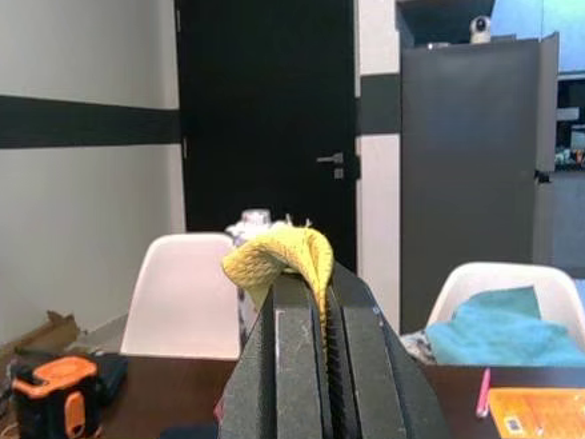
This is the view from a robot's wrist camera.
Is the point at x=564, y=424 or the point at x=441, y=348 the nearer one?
The point at x=564, y=424
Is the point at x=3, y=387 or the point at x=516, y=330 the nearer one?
The point at x=3, y=387
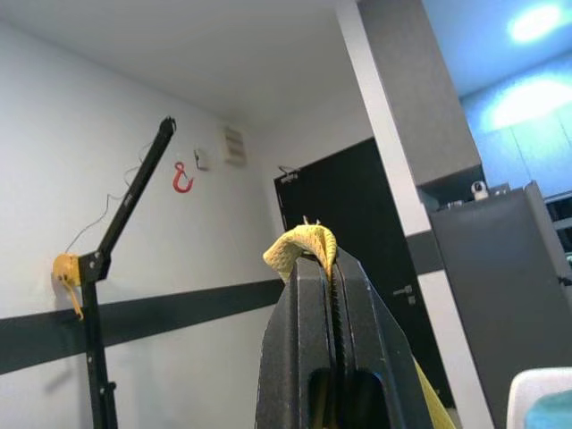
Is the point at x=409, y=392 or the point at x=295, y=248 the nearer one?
The point at x=409, y=392
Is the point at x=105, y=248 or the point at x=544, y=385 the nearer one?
The point at x=544, y=385
